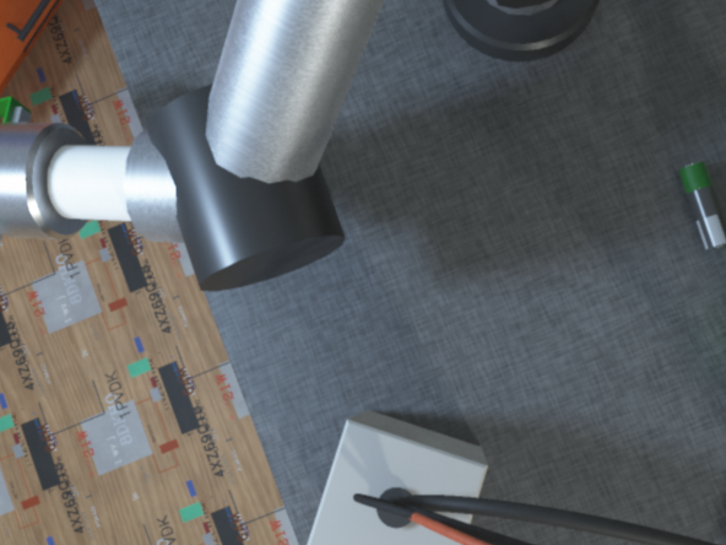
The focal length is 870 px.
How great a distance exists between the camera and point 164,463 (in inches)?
63.32

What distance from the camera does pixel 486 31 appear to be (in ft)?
2.380

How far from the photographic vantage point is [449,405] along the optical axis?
0.728m

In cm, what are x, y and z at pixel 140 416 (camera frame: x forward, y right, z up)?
(162.3, -41.6, -27.0)

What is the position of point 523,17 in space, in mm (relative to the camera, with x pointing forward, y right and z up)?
(723, 133, 211)

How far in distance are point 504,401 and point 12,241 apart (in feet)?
4.141

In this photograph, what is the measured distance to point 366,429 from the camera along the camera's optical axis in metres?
0.587

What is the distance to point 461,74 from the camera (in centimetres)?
75.9

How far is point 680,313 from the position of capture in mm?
717

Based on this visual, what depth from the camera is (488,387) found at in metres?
0.726

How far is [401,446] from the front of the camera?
0.583 m

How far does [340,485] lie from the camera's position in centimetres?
58.4

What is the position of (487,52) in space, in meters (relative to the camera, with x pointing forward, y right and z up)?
(0.747, 0.107, 0.189)

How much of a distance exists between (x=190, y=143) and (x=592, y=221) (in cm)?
35.6
